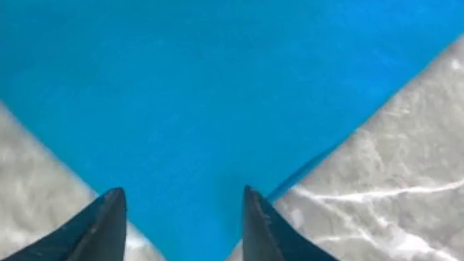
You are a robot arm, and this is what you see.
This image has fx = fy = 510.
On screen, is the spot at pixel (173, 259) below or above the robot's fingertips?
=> below
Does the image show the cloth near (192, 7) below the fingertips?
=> no
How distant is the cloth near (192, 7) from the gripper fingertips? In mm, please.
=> 104
